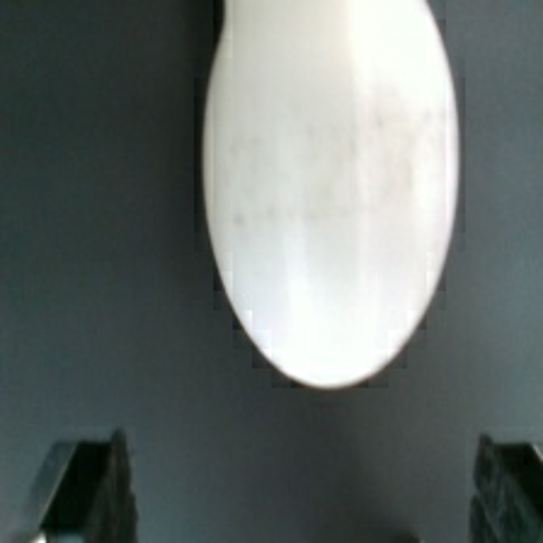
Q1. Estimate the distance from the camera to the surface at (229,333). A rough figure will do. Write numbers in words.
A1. thirteen centimetres

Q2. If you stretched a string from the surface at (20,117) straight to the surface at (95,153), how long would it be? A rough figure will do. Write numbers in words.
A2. two centimetres

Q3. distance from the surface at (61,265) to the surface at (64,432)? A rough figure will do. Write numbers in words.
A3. three centimetres

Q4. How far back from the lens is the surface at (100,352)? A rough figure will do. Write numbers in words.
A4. thirteen centimetres

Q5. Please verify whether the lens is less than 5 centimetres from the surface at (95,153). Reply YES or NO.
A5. NO

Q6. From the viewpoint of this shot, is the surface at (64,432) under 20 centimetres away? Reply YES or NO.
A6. YES

